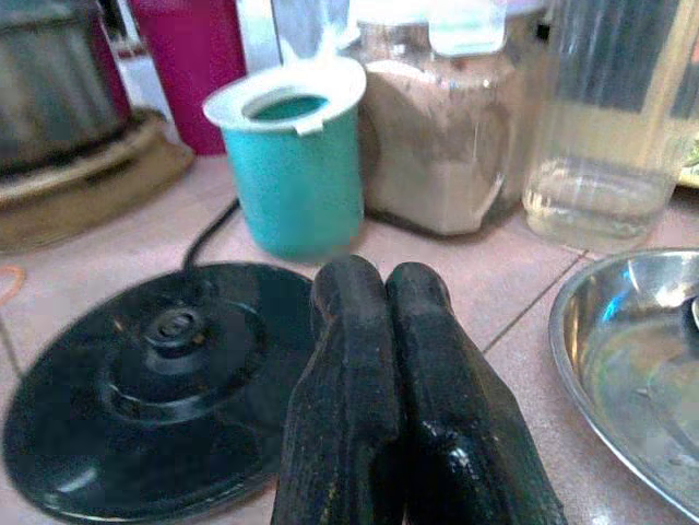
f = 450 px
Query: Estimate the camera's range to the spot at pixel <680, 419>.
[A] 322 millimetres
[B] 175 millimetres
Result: B
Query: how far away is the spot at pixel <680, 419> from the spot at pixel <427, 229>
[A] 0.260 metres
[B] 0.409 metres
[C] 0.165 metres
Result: C
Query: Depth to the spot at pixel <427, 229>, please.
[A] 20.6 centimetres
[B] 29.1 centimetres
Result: B
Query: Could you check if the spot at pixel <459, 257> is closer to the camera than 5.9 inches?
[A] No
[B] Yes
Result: A
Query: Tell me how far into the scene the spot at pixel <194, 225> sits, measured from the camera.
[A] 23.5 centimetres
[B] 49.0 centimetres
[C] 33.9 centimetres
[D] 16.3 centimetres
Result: C
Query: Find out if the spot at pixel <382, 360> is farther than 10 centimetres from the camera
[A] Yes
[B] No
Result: B
